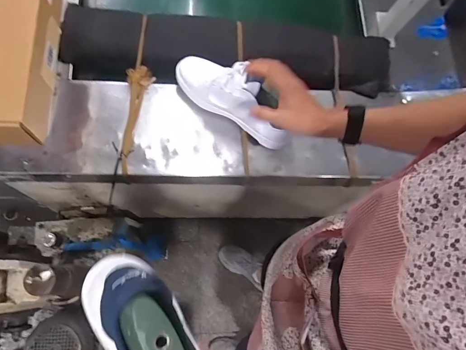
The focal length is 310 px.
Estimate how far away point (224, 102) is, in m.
0.631
